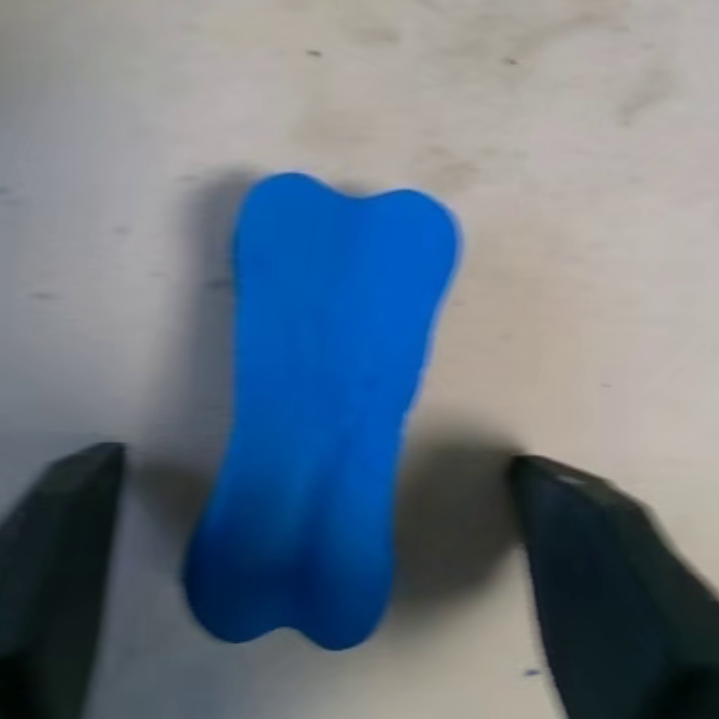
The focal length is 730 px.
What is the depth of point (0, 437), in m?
0.12
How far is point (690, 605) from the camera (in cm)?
8.3
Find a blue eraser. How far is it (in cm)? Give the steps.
Location: (341, 275)
Edge pixels: (289, 625), (353, 197)
Apparent size = √((353 - 289)² + (625 - 197)²) = 433 px
Real size ≈ 6.4 cm
Depth = focal length · real size / apparent size = 730 · 6.4 / 433 = 10.8 cm
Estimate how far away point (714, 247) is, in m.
0.11
